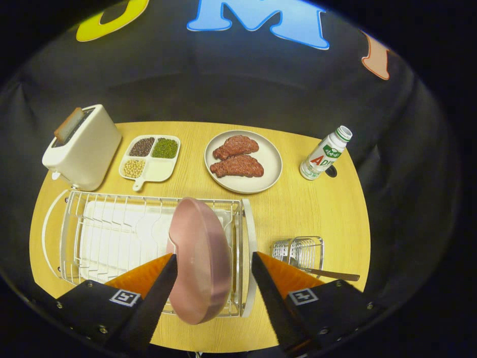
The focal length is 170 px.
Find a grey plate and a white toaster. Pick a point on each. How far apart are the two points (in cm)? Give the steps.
Grey plate: at (272, 163), depth ≈ 42.3 cm
White toaster: at (81, 149), depth ≈ 27.3 cm
Gap in the image plane ≈ 45.2 cm
Depth gap = 42.3 - 27.3 = 15.0 cm
Total distance = √(gap in the image plane² + depth gap²) = √(45.2² + 15.0²) = 47.6 cm
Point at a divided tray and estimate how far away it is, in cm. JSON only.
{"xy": [150, 158], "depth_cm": 40.9}
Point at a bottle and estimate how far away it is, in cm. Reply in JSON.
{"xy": [324, 153], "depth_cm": 31.5}
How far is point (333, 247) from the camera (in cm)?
32.4
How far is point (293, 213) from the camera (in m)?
0.37
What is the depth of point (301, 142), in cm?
49.5
